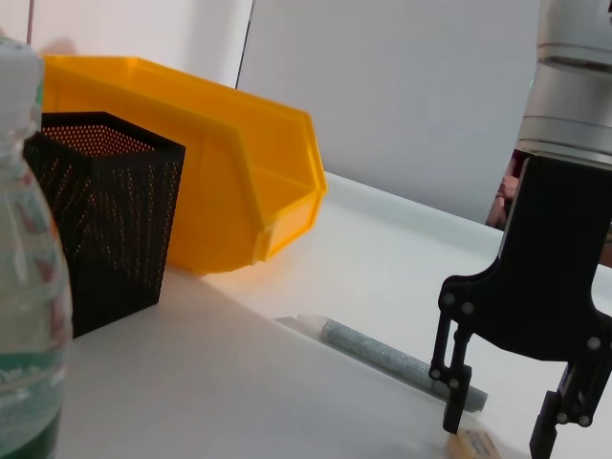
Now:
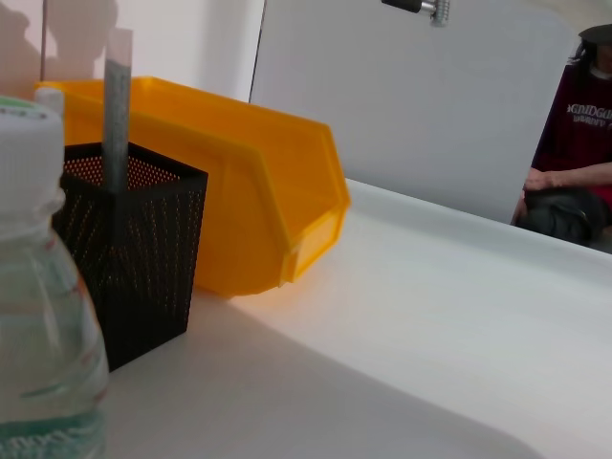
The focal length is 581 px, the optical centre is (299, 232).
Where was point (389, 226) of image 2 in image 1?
[365, 218]
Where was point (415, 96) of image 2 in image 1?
[398, 93]
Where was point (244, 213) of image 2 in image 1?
[220, 191]
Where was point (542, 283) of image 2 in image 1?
hidden
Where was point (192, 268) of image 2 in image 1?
[166, 240]
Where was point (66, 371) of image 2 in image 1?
[31, 297]
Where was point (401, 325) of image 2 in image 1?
[369, 310]
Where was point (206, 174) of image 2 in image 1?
[183, 147]
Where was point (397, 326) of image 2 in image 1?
[365, 310]
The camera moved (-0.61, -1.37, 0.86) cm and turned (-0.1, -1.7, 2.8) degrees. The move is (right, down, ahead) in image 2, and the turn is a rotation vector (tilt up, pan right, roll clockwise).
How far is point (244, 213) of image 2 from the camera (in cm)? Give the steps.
In image 1: (220, 191)
Lens distortion: small
Without the rotation = (220, 191) rotated by (0.1, 1.7, -2.8) degrees = (236, 194)
Shift in y = 194 − 213 = -19 px
Pixels from centre = 194 − 232 = -38 px
Depth = (focal length × move down − pixels from centre × move ahead) / shift = (581 × (-1.37) − (-38) × 0.86) / (-19) = (-795.97 − (-32.68)) / (-19) = -763.29 / (-19) = 40.2 cm
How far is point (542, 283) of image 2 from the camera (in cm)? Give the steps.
In image 1: hidden, so can't triangulate
Depth by eye ≈ 58.2 cm
